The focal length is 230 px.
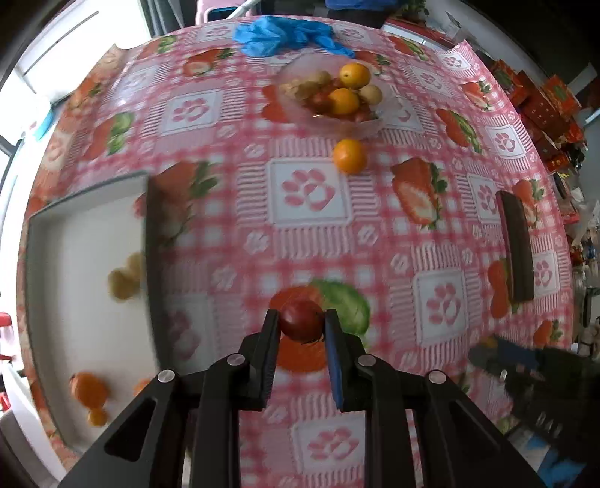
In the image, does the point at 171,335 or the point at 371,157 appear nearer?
the point at 171,335

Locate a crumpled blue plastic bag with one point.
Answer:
[277, 33]

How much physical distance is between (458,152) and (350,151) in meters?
0.199

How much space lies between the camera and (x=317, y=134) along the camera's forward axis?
0.218 meters

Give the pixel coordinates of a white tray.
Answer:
(75, 233)

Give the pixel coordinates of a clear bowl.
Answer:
(300,112)

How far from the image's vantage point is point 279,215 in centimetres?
20.4

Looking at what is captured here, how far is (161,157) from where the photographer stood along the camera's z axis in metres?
0.201

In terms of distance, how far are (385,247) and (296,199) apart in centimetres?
9.5

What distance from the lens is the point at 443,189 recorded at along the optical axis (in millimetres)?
233

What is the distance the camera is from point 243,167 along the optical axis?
209 mm

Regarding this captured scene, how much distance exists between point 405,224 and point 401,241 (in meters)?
0.019

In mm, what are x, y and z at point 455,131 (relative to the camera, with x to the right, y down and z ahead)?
(236, -192, 262)

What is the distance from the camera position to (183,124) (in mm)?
211

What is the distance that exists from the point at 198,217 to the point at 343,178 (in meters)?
0.144

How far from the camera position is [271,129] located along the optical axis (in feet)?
0.725

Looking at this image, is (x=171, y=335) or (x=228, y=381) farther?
(x=171, y=335)

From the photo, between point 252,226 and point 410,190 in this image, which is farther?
point 410,190

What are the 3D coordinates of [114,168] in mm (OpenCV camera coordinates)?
(-223, -104, 192)

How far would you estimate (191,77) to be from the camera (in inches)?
8.98

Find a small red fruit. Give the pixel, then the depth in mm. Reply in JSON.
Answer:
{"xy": [302, 321], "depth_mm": 106}
